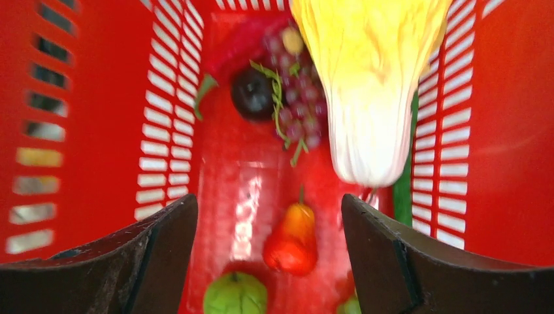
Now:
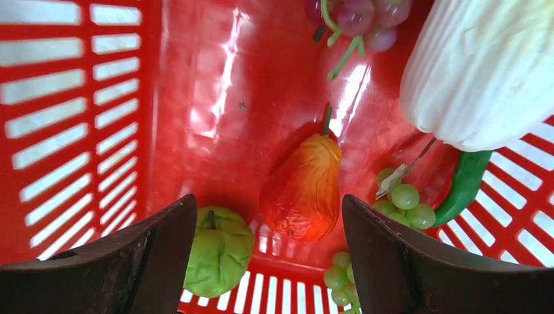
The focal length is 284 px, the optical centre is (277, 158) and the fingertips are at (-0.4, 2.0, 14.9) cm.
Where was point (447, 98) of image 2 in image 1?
[348, 157]
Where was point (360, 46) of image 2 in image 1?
[304, 146]
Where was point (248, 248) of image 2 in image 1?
[263, 295]
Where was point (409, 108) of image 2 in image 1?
[336, 169]
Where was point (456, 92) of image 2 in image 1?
[349, 153]
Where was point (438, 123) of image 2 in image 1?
[352, 172]
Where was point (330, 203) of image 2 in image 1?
[309, 245]
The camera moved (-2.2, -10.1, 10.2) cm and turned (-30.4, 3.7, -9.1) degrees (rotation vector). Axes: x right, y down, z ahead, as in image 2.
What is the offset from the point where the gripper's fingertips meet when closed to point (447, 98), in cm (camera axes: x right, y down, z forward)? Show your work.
Match in image 1: (348, 157)
Lens distortion: small
Corrected for the turn = (348, 157) rotated by (30.4, -3.7, 9.1) degrees = (350, 5)
Shift in x = 350 - 447 = -97 px
Pixels from centre = 350 - 277 = 73 px
Depth = (focal length * move right - pixels from centre * move ahead) / shift = (284 * (-2.2) - 73 * 10.2) / (-97) = (-624.8 - 744.6) / (-97) = -1369.4 / (-97) = 14.1 cm
Right of the camera: about 8.6 cm
Down from the camera: about -3.0 cm
From the fingertips = (right, down, depth) - fingertips = (8.6, -3.0, 14.1) - (-0.4, 2.0, 14.9) = (9.0, -5.0, -0.8) cm
Would the fingertips close on that exact spot? no
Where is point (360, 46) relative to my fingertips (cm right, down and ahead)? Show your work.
Match in image 1: (304, 146)
Lens distortion: small
Corrected for the turn = (304, 146) rotated by (30.4, -3.7, 9.1) degrees = (304, -20)
Shift in y = -20 - 46 = -66 px
Pixels from centre = -20 - 158 = -178 px
Depth = (focal length * move down - pixels from centre * move ahead) / shift = (284 * (-10.1) - (-178) * 10.2) / (-66) = (-2868.4 - (-1815.6)) / (-66) = -1052.8 / (-66) = 16.0 cm
Right of the camera = (x - centre x) * depth / focal length = (360 - 277) * 16.0 / 284 = 4.7 cm
Down from the camera = (y - centre y) * depth / focal length = (46 - 158) * 16.0 / 284 = -6.3 cm
From the fingertips = (right, down, depth) - fingertips = (4.7, -6.3, 16.0) - (-0.4, 2.0, 14.9) = (5.1, -8.3, 1.1) cm
Would the fingertips close on that exact spot? no
